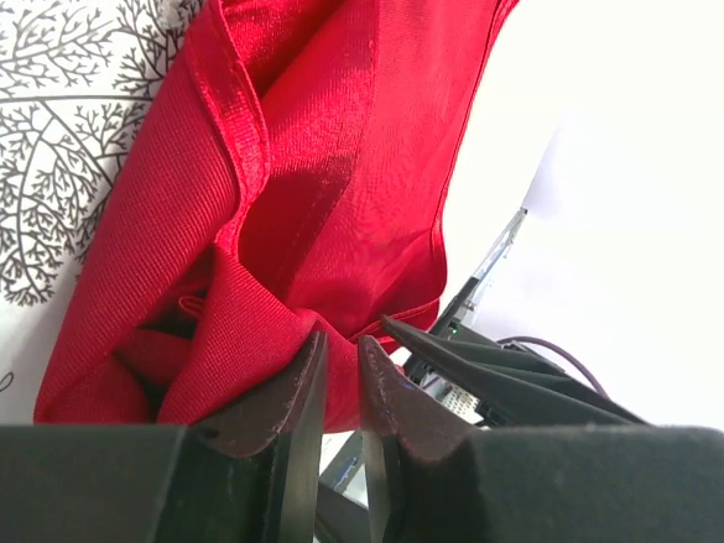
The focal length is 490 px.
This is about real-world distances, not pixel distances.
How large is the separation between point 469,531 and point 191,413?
7.6cm

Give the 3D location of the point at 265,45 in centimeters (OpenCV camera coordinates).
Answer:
(-2.0, -4.6, 9.8)

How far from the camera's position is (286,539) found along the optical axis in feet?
0.21

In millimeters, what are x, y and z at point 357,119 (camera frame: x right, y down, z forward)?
(-1, -41, 131)

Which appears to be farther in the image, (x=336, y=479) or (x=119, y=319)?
(x=336, y=479)

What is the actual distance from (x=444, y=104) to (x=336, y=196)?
0.264ft

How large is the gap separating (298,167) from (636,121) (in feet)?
1.96

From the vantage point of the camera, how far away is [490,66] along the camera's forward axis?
0.25 m

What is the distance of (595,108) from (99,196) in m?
0.64

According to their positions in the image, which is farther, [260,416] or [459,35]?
[459,35]

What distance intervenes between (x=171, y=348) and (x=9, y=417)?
1.18 inches

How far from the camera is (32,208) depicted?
0.230 feet

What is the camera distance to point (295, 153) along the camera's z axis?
11.6cm

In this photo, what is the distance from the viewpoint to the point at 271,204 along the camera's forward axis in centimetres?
12.3

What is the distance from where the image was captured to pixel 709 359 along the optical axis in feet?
2.22

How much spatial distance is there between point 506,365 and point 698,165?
0.52m

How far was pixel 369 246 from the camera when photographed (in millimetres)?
193

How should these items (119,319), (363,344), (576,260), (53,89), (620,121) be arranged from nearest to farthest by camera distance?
(53,89) < (119,319) < (363,344) < (620,121) < (576,260)

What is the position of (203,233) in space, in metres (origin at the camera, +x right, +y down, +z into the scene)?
(-0.030, -0.007, 0.091)

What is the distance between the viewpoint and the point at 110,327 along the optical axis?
0.09 m

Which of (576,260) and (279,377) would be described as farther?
(576,260)

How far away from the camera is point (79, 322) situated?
0.08m

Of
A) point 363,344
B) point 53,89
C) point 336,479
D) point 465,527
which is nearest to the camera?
point 465,527
